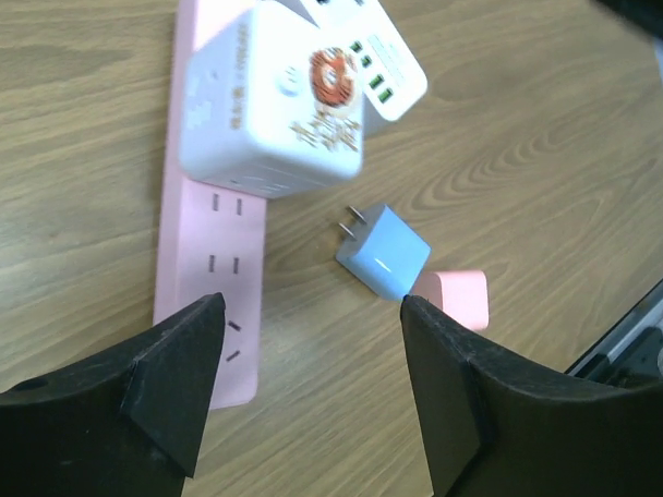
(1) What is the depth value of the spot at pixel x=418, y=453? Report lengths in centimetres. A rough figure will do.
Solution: 28 cm.
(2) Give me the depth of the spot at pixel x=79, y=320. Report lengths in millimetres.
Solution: 190 mm.
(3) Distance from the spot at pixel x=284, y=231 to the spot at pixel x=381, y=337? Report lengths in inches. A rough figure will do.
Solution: 4 in.
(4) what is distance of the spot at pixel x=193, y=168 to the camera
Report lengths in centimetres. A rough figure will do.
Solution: 17 cm.
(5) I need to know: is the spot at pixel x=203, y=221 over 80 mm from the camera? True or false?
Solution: True.
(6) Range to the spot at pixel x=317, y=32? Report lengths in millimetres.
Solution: 160 mm.
